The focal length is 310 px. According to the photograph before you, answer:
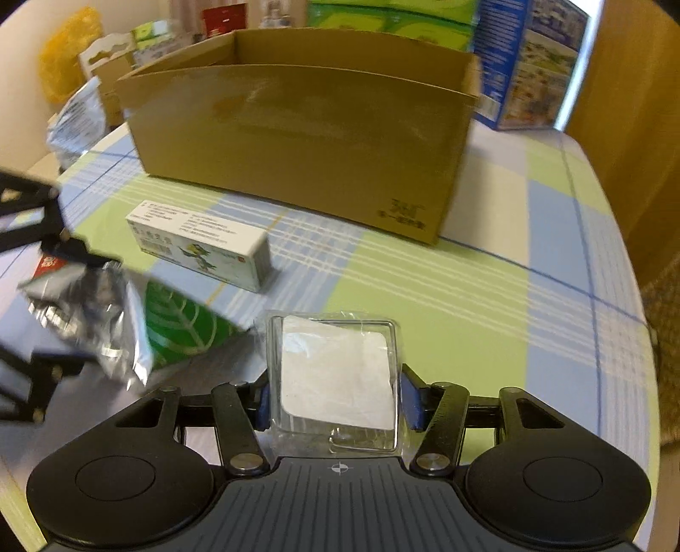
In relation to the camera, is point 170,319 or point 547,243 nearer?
point 170,319

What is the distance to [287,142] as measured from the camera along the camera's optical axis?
0.710 feet

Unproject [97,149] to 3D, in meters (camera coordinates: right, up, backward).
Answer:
(-0.389, 0.232, -0.362)

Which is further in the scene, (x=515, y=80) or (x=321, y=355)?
(x=515, y=80)

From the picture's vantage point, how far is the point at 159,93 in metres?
0.206

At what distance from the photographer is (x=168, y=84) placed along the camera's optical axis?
19.7cm

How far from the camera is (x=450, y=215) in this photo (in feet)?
0.899

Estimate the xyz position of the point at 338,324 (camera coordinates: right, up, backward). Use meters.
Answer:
(0.000, -0.013, -0.136)

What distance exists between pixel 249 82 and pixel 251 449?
0.222 metres

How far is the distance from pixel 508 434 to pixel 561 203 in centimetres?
36.5

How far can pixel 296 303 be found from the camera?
0.212m

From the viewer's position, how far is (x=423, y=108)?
0.529 ft

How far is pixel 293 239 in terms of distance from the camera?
0.249 m

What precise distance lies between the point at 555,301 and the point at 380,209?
0.165 m

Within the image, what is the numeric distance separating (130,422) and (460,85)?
40.4 cm

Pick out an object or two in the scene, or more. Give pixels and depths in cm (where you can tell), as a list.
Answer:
- silver bag [80,123]
- yellow bag [63,55]
- blue carton [527,63]: 31.3 cm
- cardboard box [306,140]: 21.0 cm
- foil bag [127,327]: 13.5 cm

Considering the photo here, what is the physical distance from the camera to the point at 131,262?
0.750 ft

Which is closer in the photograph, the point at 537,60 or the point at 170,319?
the point at 170,319
